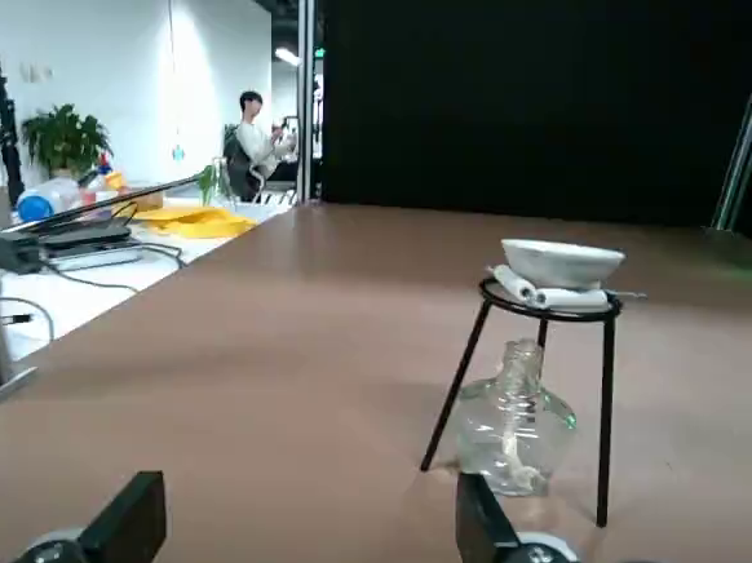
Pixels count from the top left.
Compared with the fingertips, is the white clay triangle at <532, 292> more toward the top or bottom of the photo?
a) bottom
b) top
b
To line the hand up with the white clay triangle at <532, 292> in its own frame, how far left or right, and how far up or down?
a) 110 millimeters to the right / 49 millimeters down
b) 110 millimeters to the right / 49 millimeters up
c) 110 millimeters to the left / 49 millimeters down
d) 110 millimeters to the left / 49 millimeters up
b
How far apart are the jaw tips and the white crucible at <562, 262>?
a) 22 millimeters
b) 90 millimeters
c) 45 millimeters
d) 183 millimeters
d
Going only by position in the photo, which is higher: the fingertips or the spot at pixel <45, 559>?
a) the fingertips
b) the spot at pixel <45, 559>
a
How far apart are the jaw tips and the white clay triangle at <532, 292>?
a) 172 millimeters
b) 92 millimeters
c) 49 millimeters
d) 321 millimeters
a
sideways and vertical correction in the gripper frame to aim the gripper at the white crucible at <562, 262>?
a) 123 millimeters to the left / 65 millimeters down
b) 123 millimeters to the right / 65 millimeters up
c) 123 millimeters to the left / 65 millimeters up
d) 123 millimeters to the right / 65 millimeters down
b
